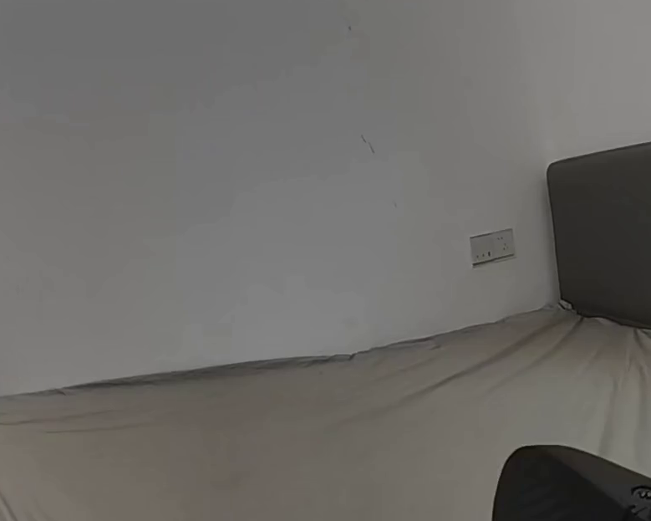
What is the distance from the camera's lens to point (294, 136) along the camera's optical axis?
1436 millimetres

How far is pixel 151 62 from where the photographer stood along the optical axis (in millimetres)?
1326

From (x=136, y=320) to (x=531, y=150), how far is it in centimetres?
147.1

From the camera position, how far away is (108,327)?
4.471ft

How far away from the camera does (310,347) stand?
58.94 inches

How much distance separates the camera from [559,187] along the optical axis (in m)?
1.53

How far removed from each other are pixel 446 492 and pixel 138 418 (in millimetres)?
792

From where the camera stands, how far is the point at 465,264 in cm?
158.5

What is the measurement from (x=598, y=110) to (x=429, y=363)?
3.087 feet

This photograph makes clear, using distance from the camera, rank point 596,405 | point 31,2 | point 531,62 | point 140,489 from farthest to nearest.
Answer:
point 531,62
point 31,2
point 596,405
point 140,489

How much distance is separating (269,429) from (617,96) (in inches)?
52.64

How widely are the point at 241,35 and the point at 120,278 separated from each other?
86.3 centimetres

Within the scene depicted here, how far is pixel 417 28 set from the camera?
1.50 metres

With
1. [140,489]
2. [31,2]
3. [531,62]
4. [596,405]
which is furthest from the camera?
[531,62]

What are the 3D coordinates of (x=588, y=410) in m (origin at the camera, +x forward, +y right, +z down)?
(0.860, 0.542, 0.304)

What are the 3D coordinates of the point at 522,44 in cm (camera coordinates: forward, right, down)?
(157.4, 76.4, -76.9)

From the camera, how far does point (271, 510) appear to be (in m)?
0.71

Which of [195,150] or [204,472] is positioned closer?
[204,472]

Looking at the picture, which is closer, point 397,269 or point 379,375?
point 379,375

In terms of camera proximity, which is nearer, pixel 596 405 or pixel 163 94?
pixel 596 405

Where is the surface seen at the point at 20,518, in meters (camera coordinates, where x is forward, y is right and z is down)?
(0.648, -0.511, 0.479)

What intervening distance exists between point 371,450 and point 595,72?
4.163ft

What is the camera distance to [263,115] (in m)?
1.41
